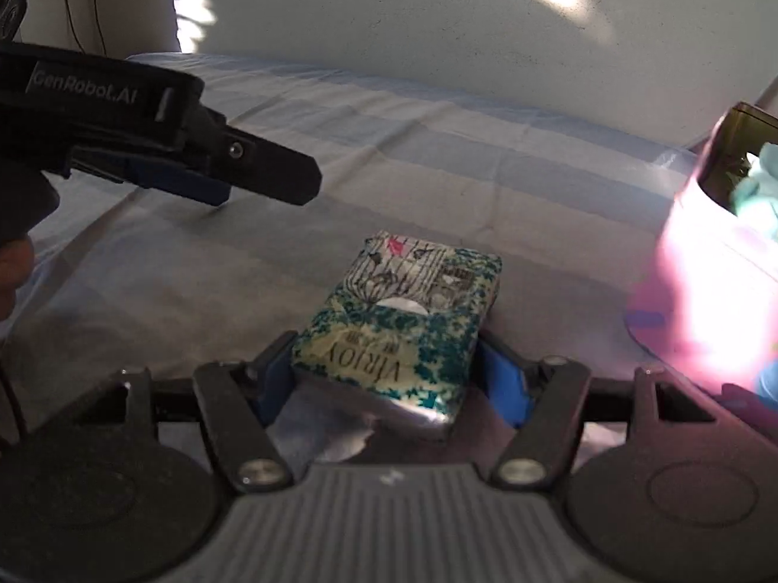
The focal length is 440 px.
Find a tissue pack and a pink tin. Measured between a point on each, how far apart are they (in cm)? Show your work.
Tissue pack: pixel (391, 340), depth: about 11.7 cm
Pink tin: pixel (756, 329), depth: about 11.5 cm
Offset in the image plane: about 13.0 cm
Depth offset = 11.7 - 11.5 = 0.2 cm
Distance = sqrt(offset in the image plane^2 + depth offset^2) = sqrt(13.0^2 + 0.2^2) = 13.0 cm
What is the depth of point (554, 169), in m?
0.282
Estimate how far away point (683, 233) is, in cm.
13.6
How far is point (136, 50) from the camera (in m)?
0.578
